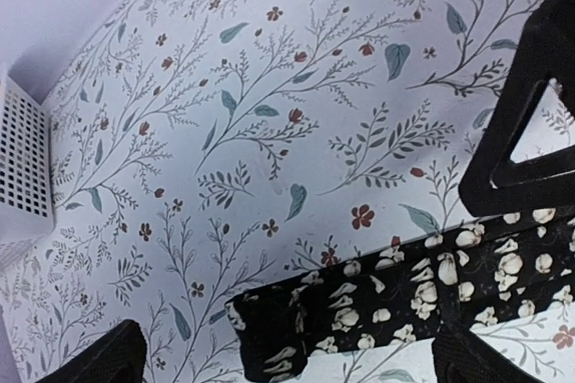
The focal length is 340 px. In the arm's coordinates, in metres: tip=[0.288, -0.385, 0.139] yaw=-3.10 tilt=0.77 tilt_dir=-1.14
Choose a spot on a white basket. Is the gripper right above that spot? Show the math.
White basket: pixel (21, 218)
Going straight down, the gripper lands at: (357, 297)
Gap right in the picture ≈ -0.348 m
Gap up in the picture ≈ 0.051 m
Picture right, in the arm's axes = (cos(yaw), sin(yaw)) = (cos(-3.10), sin(-3.10)) = (-0.999, -0.042)
Picture up, in the arm's axes = (-sin(yaw), cos(yaw)) = (0.042, -0.999)
Move = gap right * picture right + gap up * picture up = -0.348 * (-0.999, -0.042) + 0.051 * (0.042, -0.999) = (0.350, -0.036) m
New position = tip + move = (0.288, -0.385) + (0.350, -0.036) = (0.638, -0.421) m
Distance to move = sqrt(0.350^2 + (-0.036)^2) = 0.352 m
Lined up (within 0.02 m)? 0.352 >= 0.02, so no
